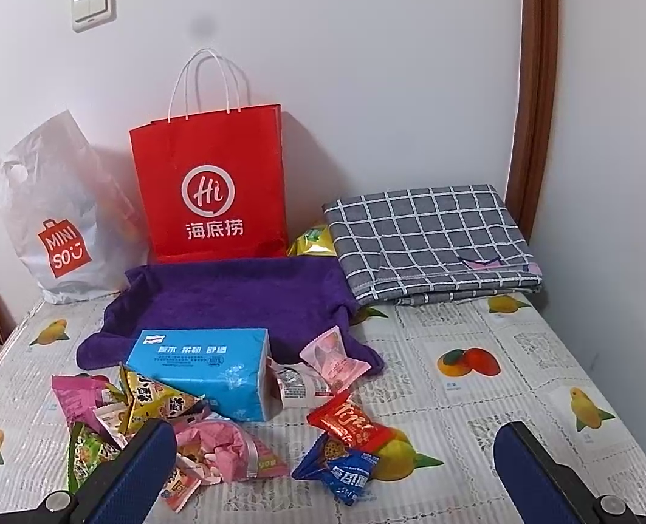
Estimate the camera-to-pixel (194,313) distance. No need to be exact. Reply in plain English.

Depth: 21 in.

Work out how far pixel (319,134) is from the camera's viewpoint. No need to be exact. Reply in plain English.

Roughly 25 in.

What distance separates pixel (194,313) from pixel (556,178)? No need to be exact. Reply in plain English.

They're about 27 in apart.

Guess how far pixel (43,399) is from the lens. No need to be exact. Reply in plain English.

It's 15 in away.

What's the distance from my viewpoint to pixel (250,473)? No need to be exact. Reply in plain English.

I'd say 11 in.

